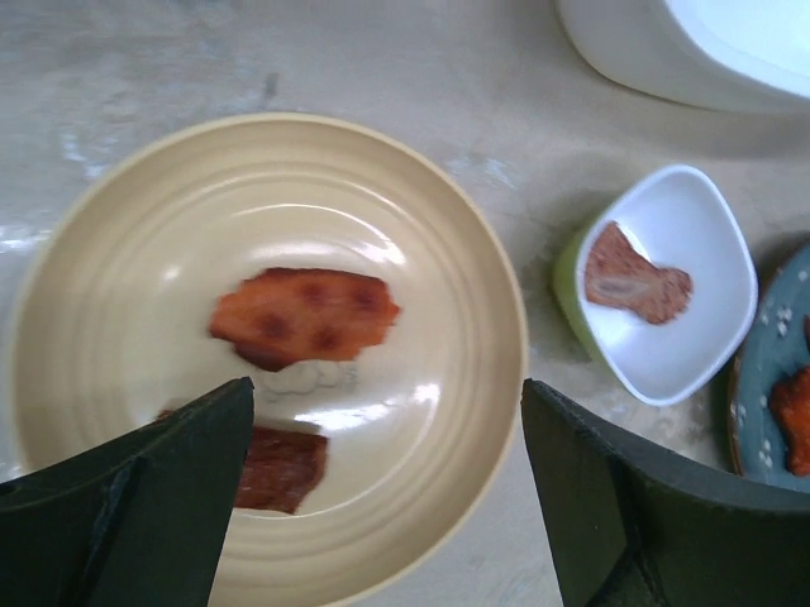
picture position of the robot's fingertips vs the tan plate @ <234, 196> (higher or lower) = lower
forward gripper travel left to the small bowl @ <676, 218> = 0.126 metres
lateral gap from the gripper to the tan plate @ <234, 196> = left by 0.066 metres
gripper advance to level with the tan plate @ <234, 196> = 0.091 metres
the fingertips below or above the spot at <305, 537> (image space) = above
